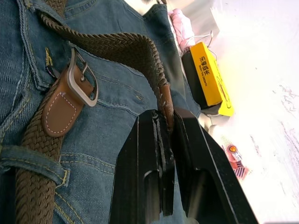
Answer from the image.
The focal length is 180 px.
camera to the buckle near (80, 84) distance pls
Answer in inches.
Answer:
I'd say 6.0 in.
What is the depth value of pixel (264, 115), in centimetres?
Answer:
Somewhere near 54.9 cm.
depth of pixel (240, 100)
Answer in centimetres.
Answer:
The depth is 59.1 cm.
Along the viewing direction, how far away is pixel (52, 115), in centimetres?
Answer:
13.2 cm.
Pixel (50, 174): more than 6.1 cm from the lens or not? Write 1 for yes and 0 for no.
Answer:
1
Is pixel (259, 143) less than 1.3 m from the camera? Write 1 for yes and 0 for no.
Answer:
1
